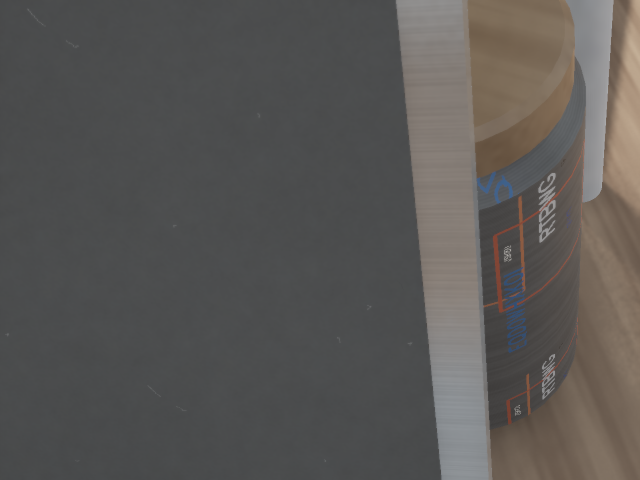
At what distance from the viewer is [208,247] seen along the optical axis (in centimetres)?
17.1

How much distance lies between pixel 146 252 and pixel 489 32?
0.087 meters

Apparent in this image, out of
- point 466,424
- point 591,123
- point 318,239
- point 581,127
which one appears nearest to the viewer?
point 318,239

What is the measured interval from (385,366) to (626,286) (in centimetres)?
16.3

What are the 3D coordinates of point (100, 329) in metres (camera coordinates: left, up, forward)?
(0.041, -0.017, 0.188)

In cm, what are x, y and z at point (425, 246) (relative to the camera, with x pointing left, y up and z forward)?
(-1.7, -0.1, 16.3)

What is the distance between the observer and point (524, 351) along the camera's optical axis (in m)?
0.263

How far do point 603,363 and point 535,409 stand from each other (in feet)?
0.093

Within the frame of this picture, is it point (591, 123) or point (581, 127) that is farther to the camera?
point (591, 123)

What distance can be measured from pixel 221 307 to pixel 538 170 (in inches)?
2.98

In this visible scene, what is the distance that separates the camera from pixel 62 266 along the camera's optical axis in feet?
0.590

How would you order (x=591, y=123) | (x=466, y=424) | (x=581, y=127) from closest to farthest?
(x=466, y=424) → (x=581, y=127) → (x=591, y=123)

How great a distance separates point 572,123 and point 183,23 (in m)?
0.102

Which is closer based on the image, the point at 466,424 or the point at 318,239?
the point at 318,239

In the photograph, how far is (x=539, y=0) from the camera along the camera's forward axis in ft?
0.701

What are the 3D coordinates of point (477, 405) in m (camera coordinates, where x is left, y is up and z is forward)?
(-0.028, -0.030, 0.182)

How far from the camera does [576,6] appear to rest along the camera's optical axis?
273mm

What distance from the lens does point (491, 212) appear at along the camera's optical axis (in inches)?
8.32

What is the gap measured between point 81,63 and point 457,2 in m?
0.057

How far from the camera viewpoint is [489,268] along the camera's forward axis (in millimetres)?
228

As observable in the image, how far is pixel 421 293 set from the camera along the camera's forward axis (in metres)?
0.169

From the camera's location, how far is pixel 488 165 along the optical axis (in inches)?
8.02

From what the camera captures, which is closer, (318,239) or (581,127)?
(318,239)
